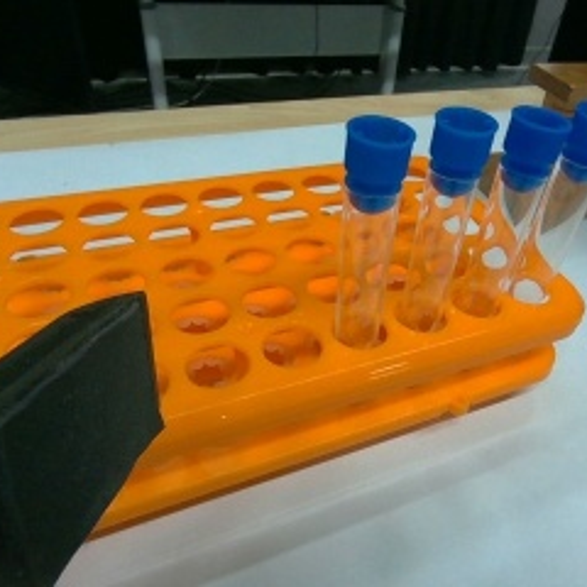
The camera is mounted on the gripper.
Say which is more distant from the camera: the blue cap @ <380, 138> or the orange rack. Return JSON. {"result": "orange rack"}
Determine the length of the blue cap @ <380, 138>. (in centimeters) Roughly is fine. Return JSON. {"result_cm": 2}
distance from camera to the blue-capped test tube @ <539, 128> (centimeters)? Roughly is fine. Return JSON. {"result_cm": 14}
